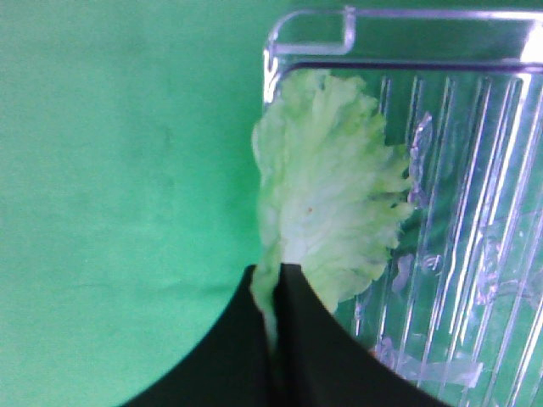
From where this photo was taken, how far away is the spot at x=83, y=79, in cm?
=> 15.9 centimeters.
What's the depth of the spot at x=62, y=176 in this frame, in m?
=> 0.175 meters.
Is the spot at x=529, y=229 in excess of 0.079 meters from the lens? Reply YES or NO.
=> YES.
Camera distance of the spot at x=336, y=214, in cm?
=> 16.0 centimeters.
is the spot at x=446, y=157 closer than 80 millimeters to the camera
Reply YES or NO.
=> NO.
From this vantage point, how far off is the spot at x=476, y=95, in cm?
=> 15.0 centimeters.
